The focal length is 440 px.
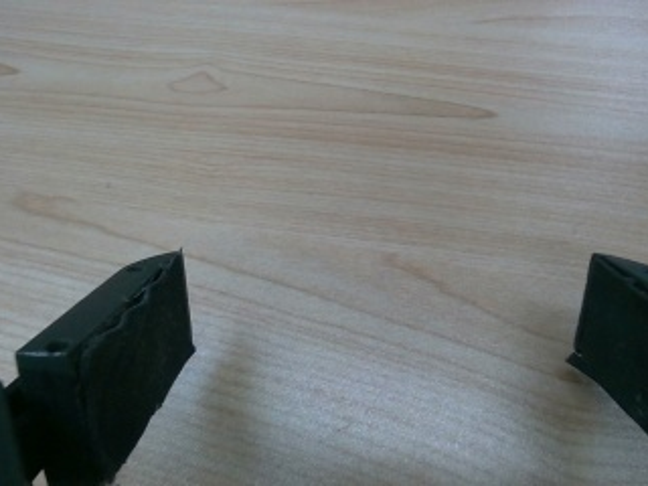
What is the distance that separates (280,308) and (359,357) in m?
0.024

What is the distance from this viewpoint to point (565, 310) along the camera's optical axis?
0.348 ft

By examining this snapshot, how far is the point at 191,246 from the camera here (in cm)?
12.5

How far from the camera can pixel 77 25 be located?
0.182 m

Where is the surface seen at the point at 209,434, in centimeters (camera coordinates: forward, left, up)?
(10.0, 2.6, -4.3)

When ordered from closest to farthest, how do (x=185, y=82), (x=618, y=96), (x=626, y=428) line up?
(x=626, y=428) < (x=618, y=96) < (x=185, y=82)

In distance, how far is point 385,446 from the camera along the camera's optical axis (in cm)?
9.5

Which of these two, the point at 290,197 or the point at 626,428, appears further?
the point at 290,197

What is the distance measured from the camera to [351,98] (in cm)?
14.8

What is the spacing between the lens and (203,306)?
11.6 cm

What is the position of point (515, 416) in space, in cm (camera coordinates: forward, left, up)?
(9.6, -4.3, -3.9)

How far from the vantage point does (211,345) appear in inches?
4.36

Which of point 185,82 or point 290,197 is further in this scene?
point 185,82

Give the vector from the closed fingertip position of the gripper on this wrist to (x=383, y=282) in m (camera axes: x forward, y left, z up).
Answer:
(0.003, -0.002, -0.002)

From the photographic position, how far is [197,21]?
6.93 inches

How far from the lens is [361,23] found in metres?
0.166

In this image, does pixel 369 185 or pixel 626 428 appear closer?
pixel 626 428

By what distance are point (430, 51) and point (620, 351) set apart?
0.394 feet

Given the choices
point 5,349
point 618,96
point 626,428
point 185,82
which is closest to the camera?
point 626,428

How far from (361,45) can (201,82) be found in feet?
0.195

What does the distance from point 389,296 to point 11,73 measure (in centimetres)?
16.6

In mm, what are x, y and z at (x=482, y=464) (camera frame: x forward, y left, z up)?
(92, -34, -47)

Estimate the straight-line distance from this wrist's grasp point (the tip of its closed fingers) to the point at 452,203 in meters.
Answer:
0.033

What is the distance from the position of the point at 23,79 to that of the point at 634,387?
0.687 ft

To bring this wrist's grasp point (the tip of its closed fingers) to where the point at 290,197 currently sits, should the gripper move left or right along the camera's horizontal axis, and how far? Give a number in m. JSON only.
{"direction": "left", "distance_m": 0.024}

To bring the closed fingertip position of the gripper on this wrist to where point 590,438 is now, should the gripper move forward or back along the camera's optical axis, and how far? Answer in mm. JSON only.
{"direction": "back", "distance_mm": 20}

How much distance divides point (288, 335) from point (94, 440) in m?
0.053
